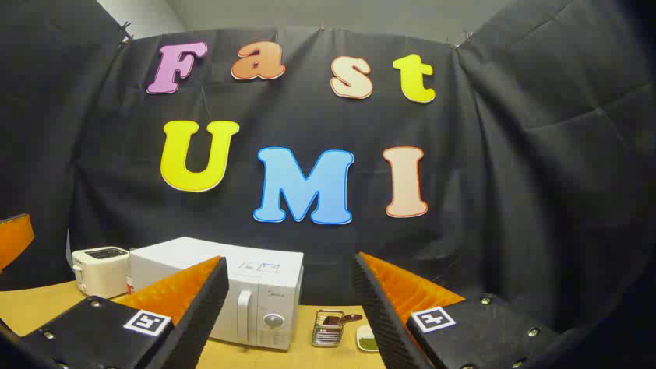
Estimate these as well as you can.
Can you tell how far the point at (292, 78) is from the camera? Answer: 936 mm
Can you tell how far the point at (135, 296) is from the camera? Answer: 81 mm
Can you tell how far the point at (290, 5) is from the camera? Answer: 1866 mm
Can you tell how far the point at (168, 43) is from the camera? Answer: 878 mm
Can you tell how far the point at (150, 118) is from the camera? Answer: 823 mm
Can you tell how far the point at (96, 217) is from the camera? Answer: 721 mm
